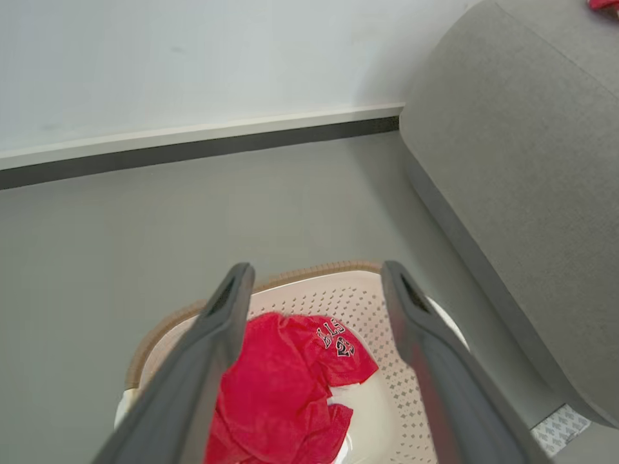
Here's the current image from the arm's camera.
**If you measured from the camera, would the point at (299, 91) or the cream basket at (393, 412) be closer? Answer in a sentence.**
I'd say the cream basket at (393, 412).

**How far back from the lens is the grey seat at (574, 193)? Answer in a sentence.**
It's about 323 mm away.

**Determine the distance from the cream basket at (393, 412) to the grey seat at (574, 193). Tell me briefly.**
Approximately 330 mm.

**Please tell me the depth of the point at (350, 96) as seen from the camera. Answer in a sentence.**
The point at (350, 96) sits about 630 mm away.

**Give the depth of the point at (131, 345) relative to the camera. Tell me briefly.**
Roughly 411 mm.

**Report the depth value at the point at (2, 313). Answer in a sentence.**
I'd say 409 mm.

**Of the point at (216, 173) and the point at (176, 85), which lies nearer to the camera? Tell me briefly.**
the point at (176, 85)

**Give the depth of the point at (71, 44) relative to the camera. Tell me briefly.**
Estimated at 396 mm.

